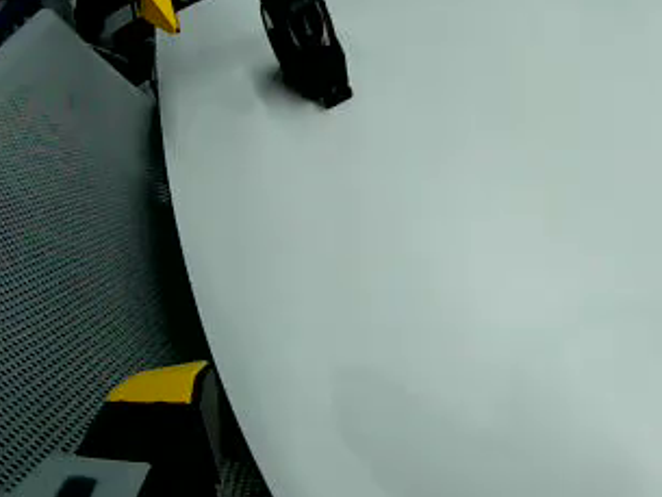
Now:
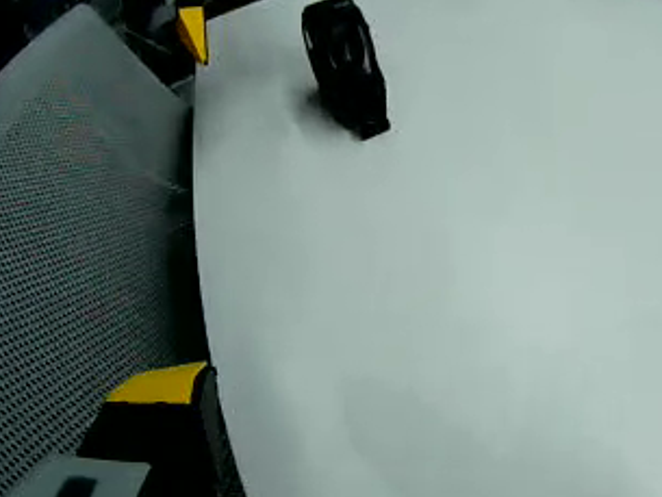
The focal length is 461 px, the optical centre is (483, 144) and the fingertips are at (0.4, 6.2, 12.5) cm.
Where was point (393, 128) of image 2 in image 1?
[356, 95]
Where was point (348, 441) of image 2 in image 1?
[345, 432]
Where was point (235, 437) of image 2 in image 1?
[237, 419]
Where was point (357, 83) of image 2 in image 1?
[317, 56]
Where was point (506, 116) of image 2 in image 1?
[464, 77]
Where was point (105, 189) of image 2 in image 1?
[84, 180]
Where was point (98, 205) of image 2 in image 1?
[80, 195]
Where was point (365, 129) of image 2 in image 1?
[329, 98]
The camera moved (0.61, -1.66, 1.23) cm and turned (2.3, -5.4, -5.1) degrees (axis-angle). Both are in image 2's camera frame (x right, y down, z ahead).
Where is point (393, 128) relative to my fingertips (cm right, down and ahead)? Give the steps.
Same point in image 1: (356, 95)
Lens distortion: too large to triangulate
Depth ≈ 32.5 cm
Right of the camera = (x − centre x) × depth / focal length = (393 − 483) × 32.5 / 461 = -6.3 cm
Down from the camera = (y − centre y) × depth / focal length = (128 − 144) × 32.5 / 461 = -1.1 cm
From the fingertips = (right, down, depth) − fingertips = (-6.3, -1.1, 32.5) − (0.4, 6.2, 12.5) = (-6.7, -7.3, 20.0) cm
Between the fingers? no
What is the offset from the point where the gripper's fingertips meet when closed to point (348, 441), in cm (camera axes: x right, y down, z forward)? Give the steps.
Same point in image 1: (345, 432)
Lens distortion: too large to triangulate
Depth ≈ 16.4 cm
Right of the camera ≈ -5.8 cm
Down from the camera ≈ 12.9 cm
From the fingertips = (right, down, depth) − fingertips = (-5.8, 12.9, 16.4) − (0.4, 6.2, 12.5) = (-6.2, 6.7, 3.9) cm
Between the fingers? no
